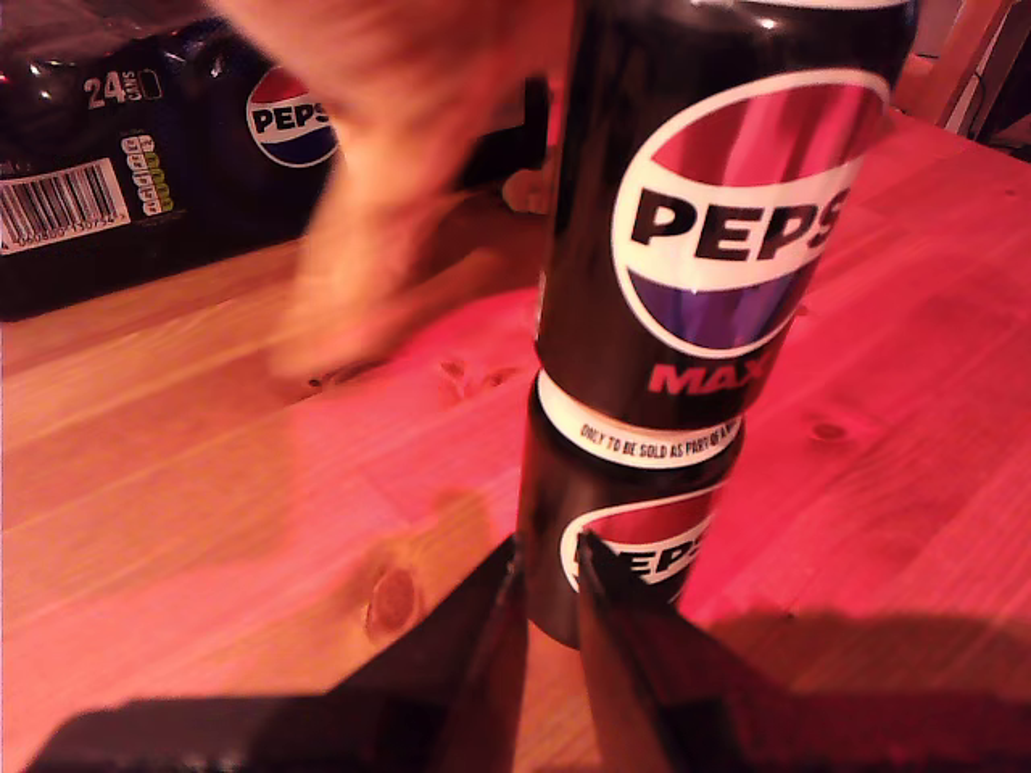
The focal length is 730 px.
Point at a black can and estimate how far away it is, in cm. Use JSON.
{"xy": [725, 119], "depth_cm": 12.1}
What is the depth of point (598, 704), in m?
0.109
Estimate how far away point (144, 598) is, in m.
0.268
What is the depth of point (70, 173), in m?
0.351
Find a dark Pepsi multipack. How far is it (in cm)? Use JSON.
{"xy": [163, 152], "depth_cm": 37.3}
